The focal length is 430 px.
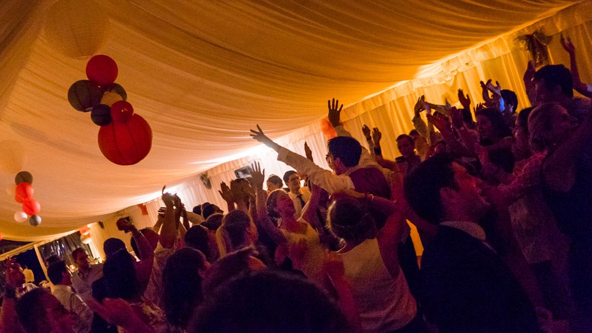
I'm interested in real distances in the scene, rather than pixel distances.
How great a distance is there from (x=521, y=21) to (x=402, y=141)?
2164mm

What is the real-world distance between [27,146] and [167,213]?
3.77 m

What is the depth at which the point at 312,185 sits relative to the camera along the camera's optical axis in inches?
111

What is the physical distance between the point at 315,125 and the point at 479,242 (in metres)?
6.80

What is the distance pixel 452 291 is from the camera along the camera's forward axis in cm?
120

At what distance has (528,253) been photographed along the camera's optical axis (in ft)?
6.65

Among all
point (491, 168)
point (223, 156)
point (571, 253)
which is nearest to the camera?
point (571, 253)

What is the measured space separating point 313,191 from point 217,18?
5.29 ft

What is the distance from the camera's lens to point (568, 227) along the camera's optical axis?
165 centimetres

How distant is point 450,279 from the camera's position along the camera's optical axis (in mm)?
1206

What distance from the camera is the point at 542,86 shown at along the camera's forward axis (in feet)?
6.91

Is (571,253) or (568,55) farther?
(568,55)

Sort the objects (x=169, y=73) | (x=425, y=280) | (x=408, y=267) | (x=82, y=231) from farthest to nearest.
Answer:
(x=82, y=231) > (x=169, y=73) > (x=408, y=267) > (x=425, y=280)

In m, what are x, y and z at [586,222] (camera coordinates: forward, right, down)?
(1.60, 1.09, 0.21)

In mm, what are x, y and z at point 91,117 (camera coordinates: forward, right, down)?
(3035, -1455, -353)

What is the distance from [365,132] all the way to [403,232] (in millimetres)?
1223

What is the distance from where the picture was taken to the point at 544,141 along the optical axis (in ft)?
5.58

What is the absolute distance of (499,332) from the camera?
1.15 metres

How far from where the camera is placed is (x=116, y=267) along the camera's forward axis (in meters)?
2.07

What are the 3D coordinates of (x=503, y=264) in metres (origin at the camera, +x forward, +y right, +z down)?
(1.20, 0.58, 0.28)

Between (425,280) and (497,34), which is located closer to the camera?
(425,280)

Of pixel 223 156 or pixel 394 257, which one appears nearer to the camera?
pixel 394 257

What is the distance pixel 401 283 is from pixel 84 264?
3202 mm
